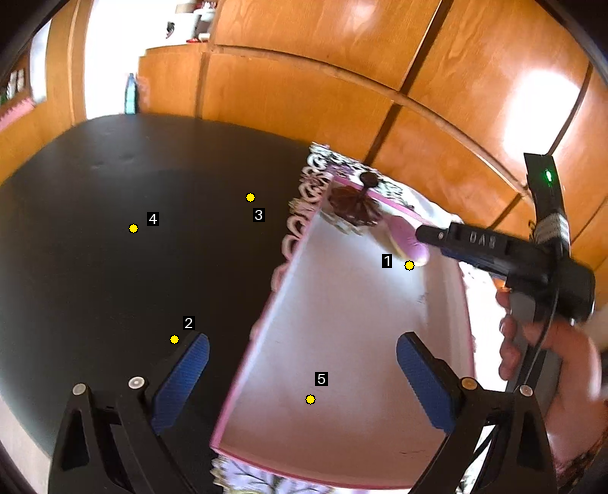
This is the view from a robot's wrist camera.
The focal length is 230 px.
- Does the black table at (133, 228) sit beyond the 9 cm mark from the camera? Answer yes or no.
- Yes
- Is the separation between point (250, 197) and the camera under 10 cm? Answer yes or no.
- No
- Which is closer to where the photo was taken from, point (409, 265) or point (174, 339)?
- Point (174, 339) is closer.
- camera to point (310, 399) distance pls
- Maybe 14.1 cm.
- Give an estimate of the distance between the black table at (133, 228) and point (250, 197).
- Best guess: 13.5 cm.
